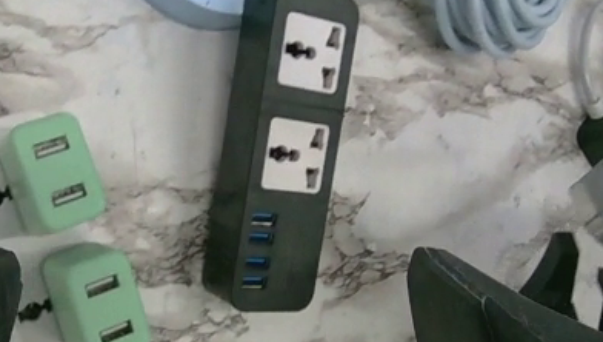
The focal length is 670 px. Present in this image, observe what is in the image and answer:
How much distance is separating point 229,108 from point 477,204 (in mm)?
203

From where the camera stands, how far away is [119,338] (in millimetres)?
241

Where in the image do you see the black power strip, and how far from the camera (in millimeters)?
(279,150), 324 millimeters

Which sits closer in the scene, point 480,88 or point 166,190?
point 166,190

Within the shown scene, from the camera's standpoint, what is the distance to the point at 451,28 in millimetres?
417

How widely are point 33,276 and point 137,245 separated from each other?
0.066 m

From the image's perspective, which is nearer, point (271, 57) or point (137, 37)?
point (271, 57)

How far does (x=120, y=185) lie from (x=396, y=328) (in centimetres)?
19.3

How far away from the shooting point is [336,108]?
13.15 inches

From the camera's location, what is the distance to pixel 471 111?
46.0 centimetres

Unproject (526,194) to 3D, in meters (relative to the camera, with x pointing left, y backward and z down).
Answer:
(-0.158, -0.484, 0.017)

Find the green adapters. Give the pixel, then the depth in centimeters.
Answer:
[53, 171], 23.2 centimeters

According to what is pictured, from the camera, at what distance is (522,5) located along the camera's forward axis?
39.8 centimetres

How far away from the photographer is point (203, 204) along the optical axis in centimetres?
34.6

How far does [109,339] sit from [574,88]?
1.366 ft

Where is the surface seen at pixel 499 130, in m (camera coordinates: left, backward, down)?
(-0.135, -0.473, -0.028)

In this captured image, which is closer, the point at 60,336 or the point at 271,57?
the point at 60,336

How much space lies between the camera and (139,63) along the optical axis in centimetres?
33.2

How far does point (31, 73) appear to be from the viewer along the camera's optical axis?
303mm
